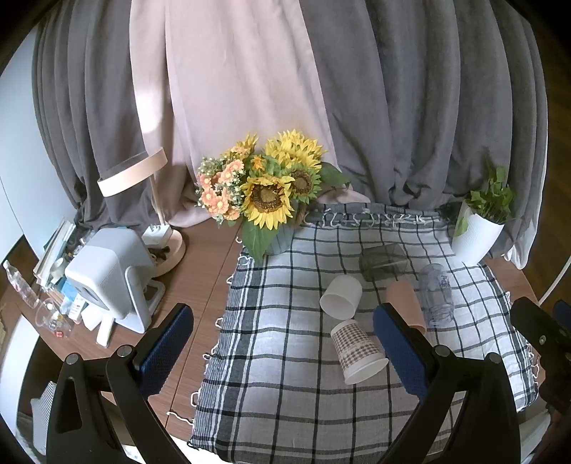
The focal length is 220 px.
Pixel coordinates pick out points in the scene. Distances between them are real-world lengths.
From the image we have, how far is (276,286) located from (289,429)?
29.4 cm

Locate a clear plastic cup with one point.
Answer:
(435, 294)

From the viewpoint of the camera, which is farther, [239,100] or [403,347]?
[239,100]

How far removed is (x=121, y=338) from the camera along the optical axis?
0.36 m

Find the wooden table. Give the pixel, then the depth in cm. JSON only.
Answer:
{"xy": [200, 282], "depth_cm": 49.2}

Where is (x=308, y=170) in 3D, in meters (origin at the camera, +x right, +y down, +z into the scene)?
(0.044, -0.129, 0.375)

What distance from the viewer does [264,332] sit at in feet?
1.25

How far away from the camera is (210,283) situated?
1.599 ft

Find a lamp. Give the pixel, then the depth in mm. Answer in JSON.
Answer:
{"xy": [133, 175], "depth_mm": 346}

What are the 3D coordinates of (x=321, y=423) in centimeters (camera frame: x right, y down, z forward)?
(5.8, 27.6, 24.7)

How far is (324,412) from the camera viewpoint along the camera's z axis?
0.852 feet

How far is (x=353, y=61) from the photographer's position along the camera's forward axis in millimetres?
335

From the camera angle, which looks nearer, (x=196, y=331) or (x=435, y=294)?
(x=435, y=294)

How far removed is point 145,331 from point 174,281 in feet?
0.51

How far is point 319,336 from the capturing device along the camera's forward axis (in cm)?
36.8

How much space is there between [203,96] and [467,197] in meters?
0.81

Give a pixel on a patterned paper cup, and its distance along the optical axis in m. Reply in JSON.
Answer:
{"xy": [357, 351], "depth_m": 0.281}

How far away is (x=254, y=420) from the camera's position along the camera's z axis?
25.5cm

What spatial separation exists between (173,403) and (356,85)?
0.73m

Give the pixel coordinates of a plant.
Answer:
(478, 228)

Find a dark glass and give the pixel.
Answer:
(383, 262)

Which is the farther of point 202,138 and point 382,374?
point 202,138

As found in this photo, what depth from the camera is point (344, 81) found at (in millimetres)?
384
